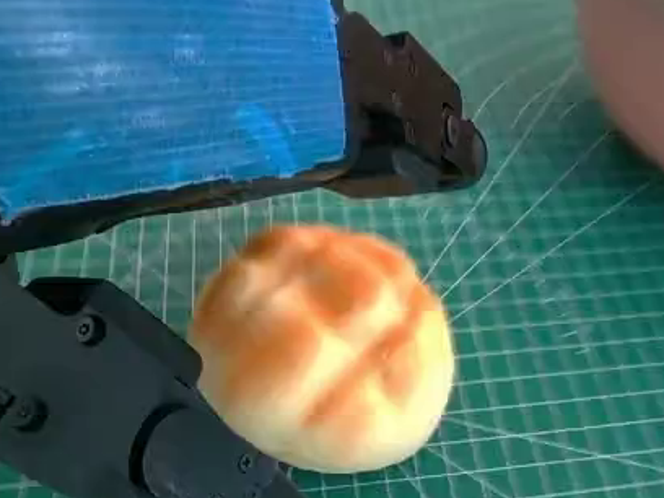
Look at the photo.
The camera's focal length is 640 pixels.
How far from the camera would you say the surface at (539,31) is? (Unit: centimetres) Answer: About 31.7 cm.
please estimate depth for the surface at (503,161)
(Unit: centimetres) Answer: About 26.3 cm.
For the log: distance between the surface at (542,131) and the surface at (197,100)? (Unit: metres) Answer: About 0.235 m.
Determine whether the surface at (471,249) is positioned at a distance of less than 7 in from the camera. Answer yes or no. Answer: No.
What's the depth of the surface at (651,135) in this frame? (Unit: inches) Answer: About 9.0 in.
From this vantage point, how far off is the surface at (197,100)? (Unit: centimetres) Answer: About 6.8 cm.
